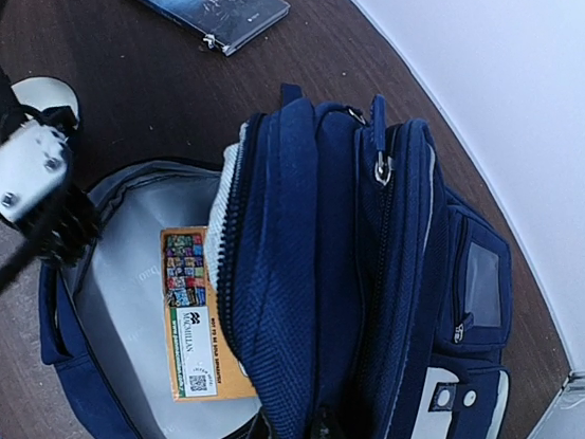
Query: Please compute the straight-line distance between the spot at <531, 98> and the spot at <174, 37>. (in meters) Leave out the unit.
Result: 0.501
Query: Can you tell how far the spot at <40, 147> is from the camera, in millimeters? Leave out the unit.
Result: 137
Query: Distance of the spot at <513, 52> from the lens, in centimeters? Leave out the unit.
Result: 40.3
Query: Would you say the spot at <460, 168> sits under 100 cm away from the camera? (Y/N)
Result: Y.
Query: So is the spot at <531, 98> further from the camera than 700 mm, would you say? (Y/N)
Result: N.
